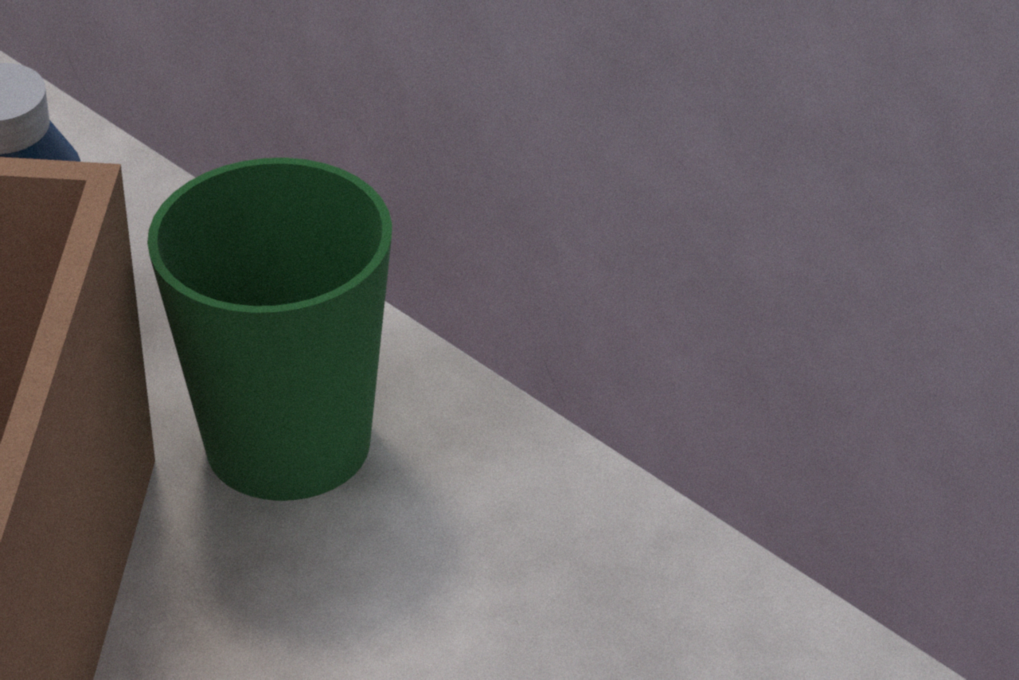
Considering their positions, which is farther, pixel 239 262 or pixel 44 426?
pixel 239 262

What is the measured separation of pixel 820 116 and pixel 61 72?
20.71 inches

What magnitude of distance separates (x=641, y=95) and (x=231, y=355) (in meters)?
0.391

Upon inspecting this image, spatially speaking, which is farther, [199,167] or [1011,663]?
[199,167]

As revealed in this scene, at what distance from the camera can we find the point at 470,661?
121.8 centimetres

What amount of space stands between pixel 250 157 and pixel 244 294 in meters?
0.541

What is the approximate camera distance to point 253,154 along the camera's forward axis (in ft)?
5.964

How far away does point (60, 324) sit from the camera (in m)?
1.156

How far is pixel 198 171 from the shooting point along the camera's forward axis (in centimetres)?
186.2

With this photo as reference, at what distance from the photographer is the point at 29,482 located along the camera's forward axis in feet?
3.666

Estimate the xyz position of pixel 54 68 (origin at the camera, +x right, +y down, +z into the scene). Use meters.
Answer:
(-0.215, -0.128, 1.915)

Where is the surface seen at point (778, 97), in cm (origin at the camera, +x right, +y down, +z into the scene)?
(10.0, -9.1, 151.5)

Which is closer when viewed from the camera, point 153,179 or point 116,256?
point 116,256

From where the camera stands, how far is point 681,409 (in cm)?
166.5

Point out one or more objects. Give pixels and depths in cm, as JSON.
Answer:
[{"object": "cup", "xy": [284, 360], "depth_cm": 122.5}]

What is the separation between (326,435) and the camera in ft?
4.121

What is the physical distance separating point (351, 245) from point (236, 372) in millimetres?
63

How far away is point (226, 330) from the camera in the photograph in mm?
1218
